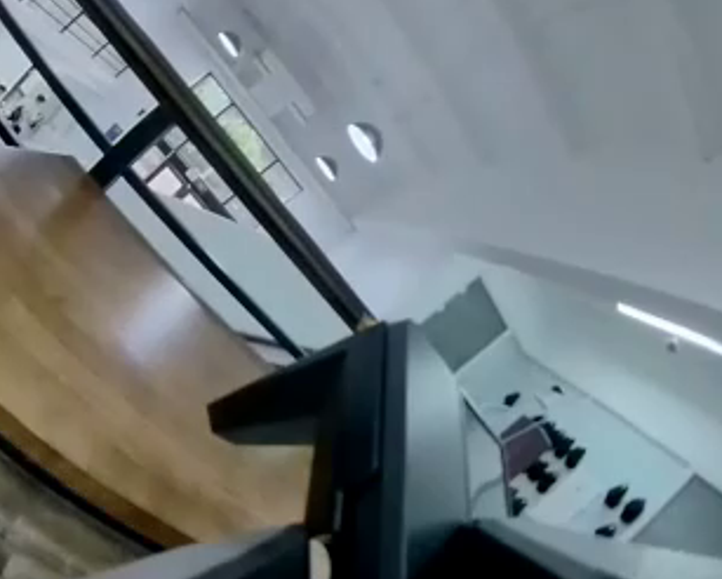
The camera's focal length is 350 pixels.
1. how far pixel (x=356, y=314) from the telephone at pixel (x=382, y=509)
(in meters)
1.080 meters
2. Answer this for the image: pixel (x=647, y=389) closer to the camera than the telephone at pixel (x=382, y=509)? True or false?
false
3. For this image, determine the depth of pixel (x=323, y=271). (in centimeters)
111.6 centimeters
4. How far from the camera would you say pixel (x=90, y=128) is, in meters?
0.890 meters
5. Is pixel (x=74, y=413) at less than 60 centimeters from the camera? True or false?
true
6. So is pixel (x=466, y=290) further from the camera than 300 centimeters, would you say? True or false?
true
